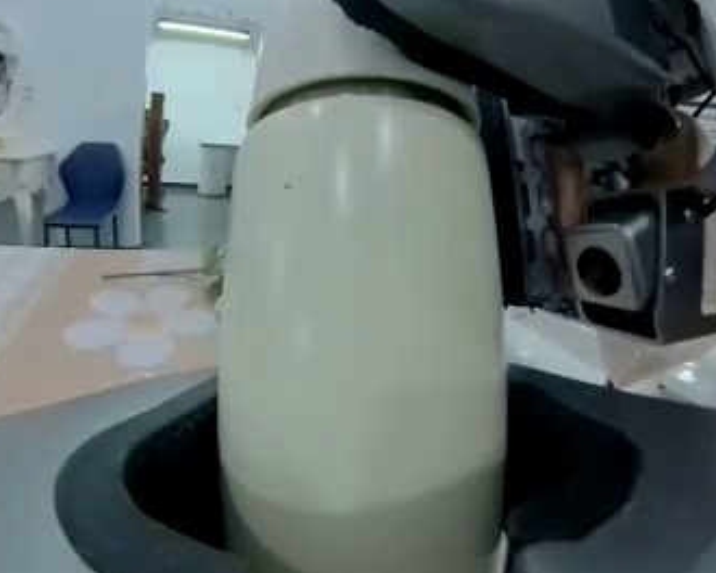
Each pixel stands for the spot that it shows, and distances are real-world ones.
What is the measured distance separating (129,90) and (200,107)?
2.509 m

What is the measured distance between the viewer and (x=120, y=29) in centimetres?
138.8

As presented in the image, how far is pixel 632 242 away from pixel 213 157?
4.694 m

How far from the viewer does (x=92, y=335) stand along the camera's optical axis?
313mm

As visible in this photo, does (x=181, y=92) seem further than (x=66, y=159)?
Yes

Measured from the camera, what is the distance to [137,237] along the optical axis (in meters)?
2.010

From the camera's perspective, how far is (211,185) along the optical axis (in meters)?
4.113

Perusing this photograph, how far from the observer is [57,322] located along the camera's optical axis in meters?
0.312

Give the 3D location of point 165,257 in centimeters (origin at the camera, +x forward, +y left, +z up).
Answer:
(52.9, 33.7, 4.0)

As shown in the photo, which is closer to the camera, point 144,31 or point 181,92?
point 144,31

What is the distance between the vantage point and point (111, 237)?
1.815m

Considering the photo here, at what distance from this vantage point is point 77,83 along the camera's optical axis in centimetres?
140.3

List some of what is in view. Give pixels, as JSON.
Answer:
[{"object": "cream bottle", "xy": [365, 281]}]

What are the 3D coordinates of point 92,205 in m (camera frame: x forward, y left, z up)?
(1.670, 1.666, 0.424)

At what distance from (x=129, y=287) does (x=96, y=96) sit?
6.809 feet

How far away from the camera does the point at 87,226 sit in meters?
1.460

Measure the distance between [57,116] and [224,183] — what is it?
9.187 feet
